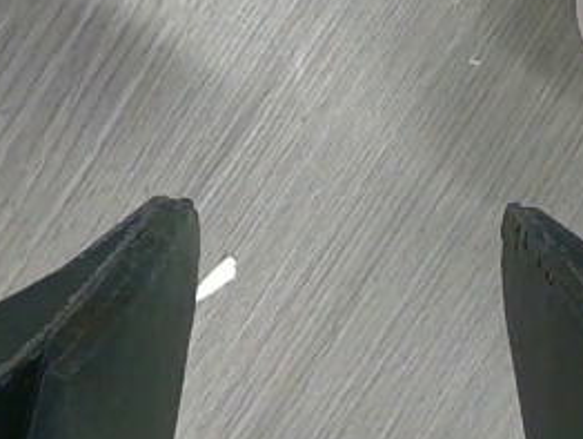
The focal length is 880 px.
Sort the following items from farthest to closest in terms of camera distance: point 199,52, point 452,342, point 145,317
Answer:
point 452,342, point 199,52, point 145,317

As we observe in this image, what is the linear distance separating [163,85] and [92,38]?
0.076ft

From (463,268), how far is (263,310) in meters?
0.071

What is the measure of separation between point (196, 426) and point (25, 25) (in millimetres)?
133

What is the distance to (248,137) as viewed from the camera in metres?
0.259

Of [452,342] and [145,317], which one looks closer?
[145,317]

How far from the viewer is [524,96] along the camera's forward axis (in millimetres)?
286

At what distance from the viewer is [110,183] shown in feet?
0.822

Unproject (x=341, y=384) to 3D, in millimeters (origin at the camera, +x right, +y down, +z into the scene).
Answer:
(17, 54, 298)

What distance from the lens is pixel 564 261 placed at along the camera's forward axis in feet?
0.361

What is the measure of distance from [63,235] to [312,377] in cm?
9.5

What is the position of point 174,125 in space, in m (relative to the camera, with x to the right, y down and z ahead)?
(-0.033, -0.027, 0.251)

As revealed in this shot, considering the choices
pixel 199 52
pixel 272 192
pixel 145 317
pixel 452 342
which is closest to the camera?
pixel 145 317

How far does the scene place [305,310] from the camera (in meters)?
0.285

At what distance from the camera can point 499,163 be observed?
29.2 cm

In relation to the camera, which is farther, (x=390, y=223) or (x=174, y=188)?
(x=390, y=223)

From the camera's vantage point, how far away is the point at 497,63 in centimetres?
27.9

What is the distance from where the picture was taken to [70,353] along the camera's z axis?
0.089m

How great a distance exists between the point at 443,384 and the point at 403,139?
0.302ft

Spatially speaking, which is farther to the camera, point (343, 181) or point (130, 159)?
point (343, 181)

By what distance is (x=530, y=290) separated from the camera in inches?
4.89

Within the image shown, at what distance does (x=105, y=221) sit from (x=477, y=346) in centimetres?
13.9

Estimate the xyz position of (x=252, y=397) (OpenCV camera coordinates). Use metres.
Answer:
(-0.012, 0.056, 0.288)
